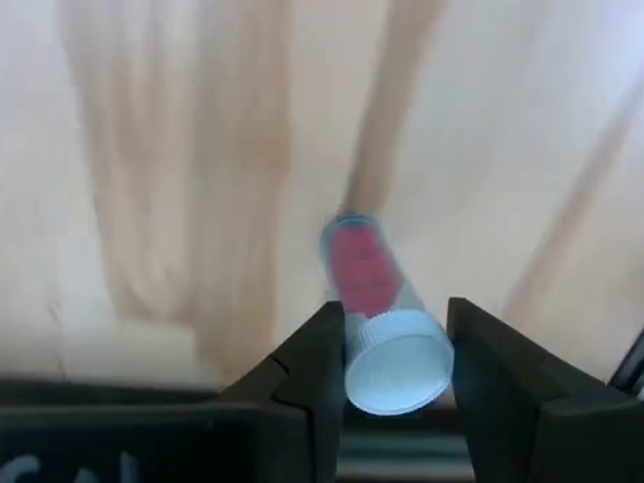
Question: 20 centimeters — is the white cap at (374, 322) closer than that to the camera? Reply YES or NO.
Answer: YES

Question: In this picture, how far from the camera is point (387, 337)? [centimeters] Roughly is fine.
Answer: approximately 9 centimeters

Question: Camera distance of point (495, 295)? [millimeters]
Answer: approximately 164 millimeters

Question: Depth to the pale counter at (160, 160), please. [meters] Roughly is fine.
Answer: approximately 0.13 meters

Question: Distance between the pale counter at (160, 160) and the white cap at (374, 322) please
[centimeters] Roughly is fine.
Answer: approximately 8 centimeters

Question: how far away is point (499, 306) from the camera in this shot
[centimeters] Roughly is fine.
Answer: approximately 17 centimeters

